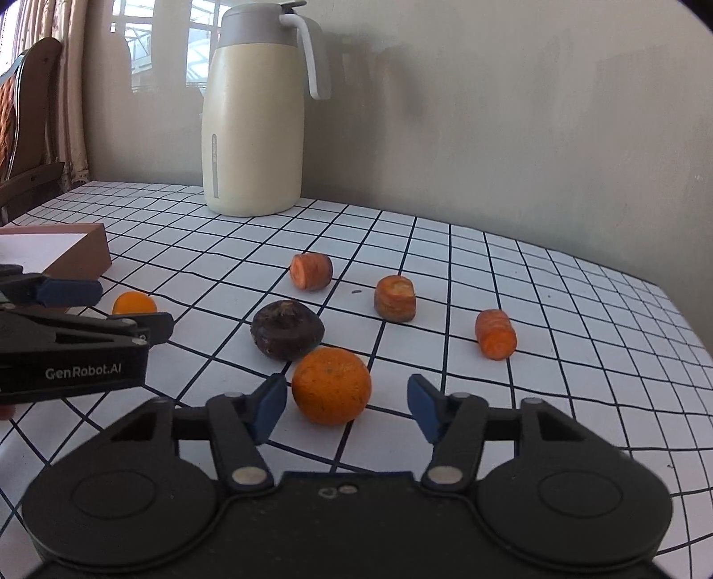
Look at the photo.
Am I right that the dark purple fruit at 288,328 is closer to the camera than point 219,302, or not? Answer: Yep
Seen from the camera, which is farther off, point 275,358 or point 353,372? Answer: point 275,358
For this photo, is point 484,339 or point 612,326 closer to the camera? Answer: point 484,339
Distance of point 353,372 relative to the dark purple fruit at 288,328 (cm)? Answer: 5.5
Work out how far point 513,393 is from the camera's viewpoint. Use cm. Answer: 19.0
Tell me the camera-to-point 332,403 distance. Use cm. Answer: 15.0
